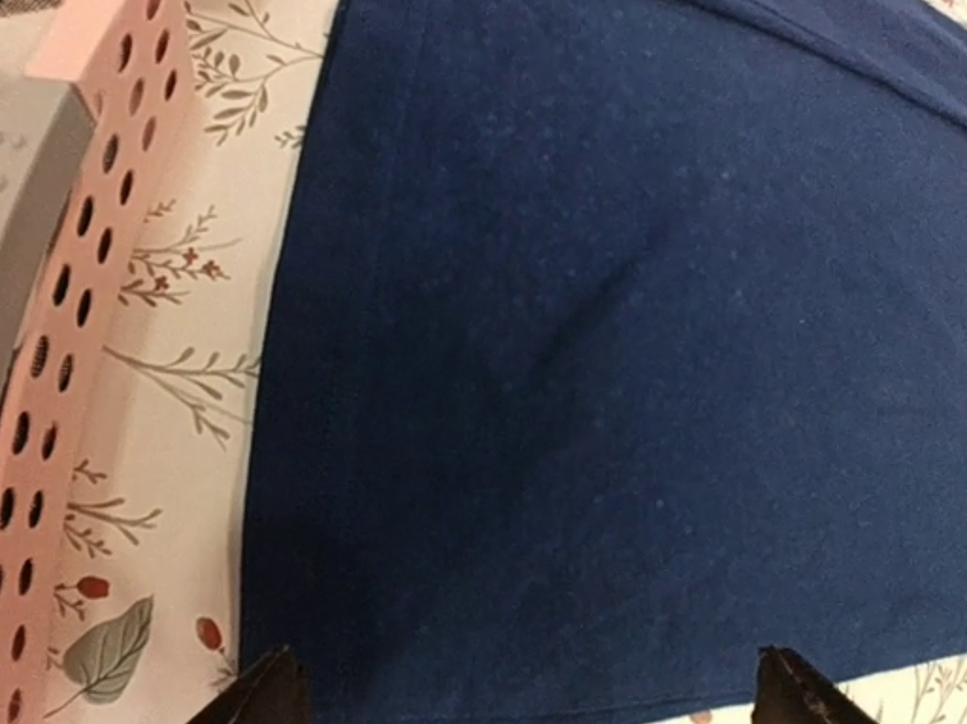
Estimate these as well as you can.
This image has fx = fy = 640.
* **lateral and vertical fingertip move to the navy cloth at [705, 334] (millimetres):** 51 to the right, 16 up
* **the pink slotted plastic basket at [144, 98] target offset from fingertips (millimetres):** 85 to the left, 90 up, 66 forward
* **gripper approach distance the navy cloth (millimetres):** 106
